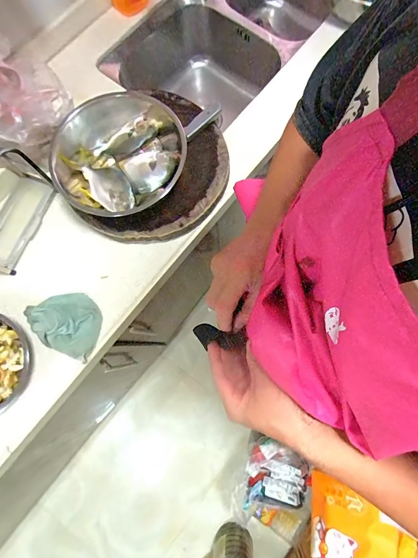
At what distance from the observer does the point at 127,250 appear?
676 mm

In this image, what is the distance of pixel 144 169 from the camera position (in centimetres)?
61.0

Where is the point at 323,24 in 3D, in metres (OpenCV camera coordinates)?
(0.308, -0.672, 0.751)

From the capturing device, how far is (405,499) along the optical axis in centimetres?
26.7

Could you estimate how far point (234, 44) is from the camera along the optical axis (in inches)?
36.46

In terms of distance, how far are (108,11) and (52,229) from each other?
0.658 m

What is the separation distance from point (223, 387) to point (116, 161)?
0.515m

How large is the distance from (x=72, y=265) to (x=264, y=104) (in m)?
0.626

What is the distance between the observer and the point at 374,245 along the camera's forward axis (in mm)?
172

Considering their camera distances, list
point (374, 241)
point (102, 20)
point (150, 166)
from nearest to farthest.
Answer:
point (374, 241) → point (150, 166) → point (102, 20)

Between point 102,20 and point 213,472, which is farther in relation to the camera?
point 213,472

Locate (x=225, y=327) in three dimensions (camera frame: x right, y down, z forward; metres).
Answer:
(0.022, 0.058, 0.340)

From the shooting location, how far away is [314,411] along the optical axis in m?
0.293

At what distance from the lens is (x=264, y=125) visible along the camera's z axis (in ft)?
2.577

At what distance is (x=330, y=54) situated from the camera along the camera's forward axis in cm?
33.6

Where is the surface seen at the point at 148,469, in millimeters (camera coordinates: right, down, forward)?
(-251, 815, 1247)

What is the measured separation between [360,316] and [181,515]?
1.469 meters

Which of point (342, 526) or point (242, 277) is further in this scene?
point (342, 526)

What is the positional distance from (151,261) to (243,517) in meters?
0.951

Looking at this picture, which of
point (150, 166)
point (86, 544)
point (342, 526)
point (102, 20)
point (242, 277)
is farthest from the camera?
point (86, 544)

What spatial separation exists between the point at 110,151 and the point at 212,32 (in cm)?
62.4

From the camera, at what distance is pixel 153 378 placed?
4.334ft

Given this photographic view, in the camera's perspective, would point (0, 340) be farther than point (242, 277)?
Yes
